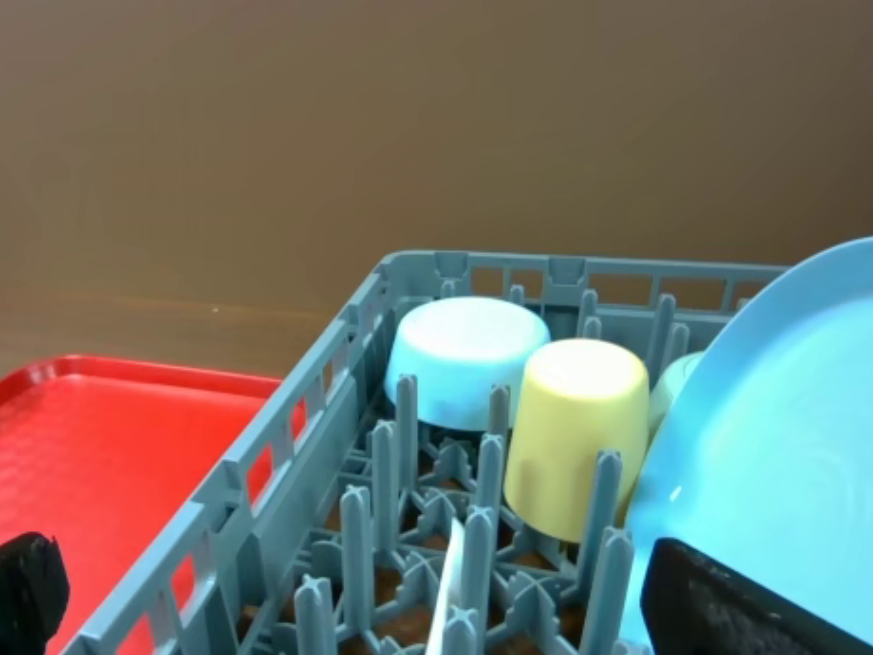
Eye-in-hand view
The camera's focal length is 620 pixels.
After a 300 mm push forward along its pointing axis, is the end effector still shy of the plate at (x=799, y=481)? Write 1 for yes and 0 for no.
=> 0
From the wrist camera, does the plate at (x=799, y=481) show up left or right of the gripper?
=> right
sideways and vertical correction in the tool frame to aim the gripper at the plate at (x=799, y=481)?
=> right: 167 mm / down: 71 mm
